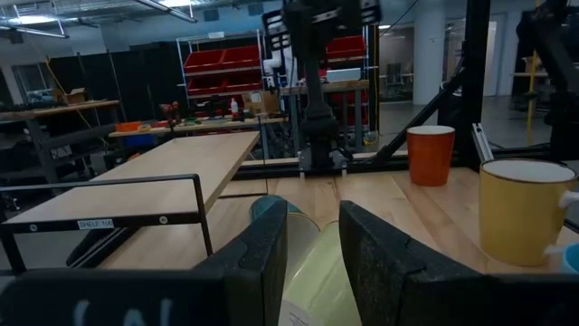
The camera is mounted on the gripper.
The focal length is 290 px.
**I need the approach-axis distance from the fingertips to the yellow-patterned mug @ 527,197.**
8.1 in.

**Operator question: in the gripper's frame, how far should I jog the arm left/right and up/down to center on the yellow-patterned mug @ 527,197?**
Right by 10.3 in; down by 3.7 in.

